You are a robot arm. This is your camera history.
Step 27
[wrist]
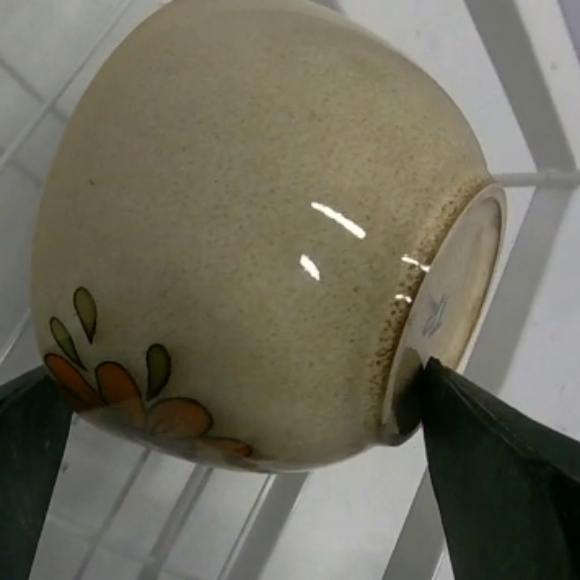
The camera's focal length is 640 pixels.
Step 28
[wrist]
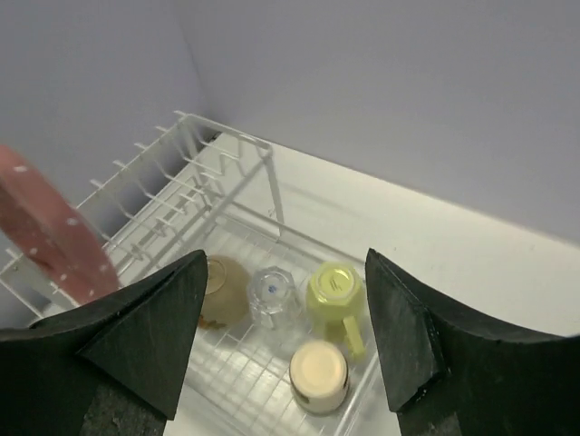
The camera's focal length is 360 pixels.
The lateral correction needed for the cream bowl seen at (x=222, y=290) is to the left.
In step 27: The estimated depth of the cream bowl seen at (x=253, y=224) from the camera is 10.4 cm.
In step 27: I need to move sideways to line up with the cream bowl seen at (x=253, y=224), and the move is 0.3 cm to the right.
